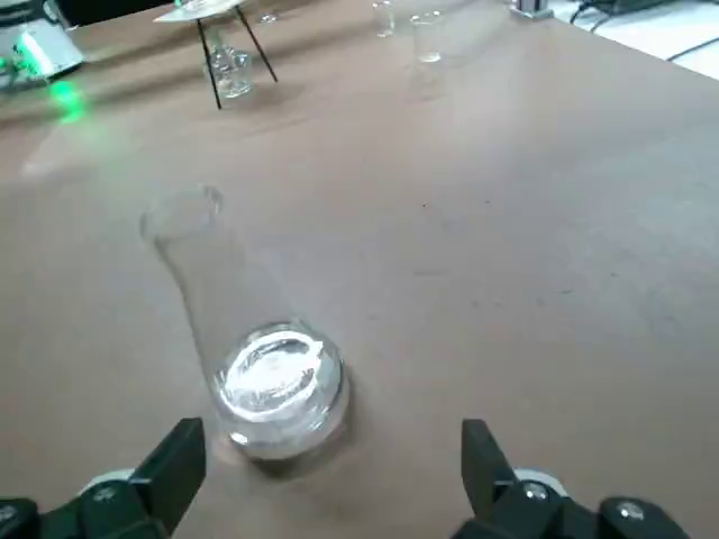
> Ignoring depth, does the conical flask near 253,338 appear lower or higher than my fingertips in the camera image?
higher
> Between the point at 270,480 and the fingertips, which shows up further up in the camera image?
the fingertips
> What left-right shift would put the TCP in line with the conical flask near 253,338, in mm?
left 61 mm
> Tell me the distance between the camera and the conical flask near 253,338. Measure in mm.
approx. 281 mm
